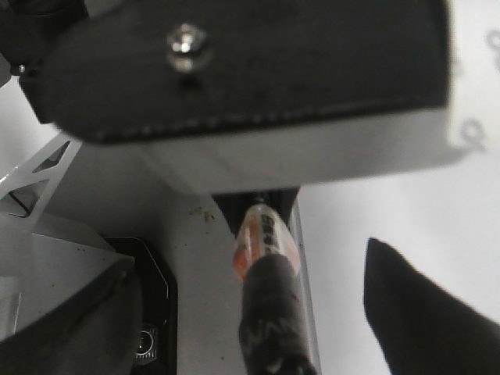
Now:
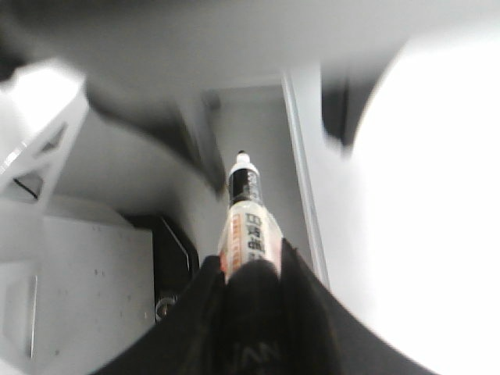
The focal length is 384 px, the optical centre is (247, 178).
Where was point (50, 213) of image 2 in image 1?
[38, 230]
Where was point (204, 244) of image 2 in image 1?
[184, 273]
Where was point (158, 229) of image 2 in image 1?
[139, 255]
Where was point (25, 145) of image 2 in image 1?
[26, 158]
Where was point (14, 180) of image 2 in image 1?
[9, 193]
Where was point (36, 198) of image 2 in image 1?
[28, 213]
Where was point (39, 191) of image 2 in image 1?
[32, 206]
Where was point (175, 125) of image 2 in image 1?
moved
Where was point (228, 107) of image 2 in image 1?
hidden
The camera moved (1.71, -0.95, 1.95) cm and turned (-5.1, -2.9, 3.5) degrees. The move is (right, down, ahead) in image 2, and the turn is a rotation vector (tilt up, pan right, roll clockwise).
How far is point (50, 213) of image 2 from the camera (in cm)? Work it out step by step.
Same point in image 1: (38, 230)
Lens distortion: small
Corrected for the turn = (38, 230) rotated by (5.1, 2.9, -3.5) degrees = (67, 206)
Disparity in x = 67 - 50 = 17 px
Pixels from centre = 67 - 247 = -180 px
Depth = (focal length × move right - pixels from centre × move ahead) / disparity = (384 × 1.71 - (-180) × 1.95) / 17 = (656.64 - (-351)) / 17 = 1007.64 / 17 = 59.3 cm
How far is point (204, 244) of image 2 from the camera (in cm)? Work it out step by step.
Same point in image 1: (184, 273)
Lens distortion: small
Corrected for the turn = (184, 273) rotated by (5.1, 2.9, -3.5) degrees = (209, 240)
Disparity in x = 209 - 204 = 5 px, too small to triangulate
Estimated depth ≈ 111.2 cm
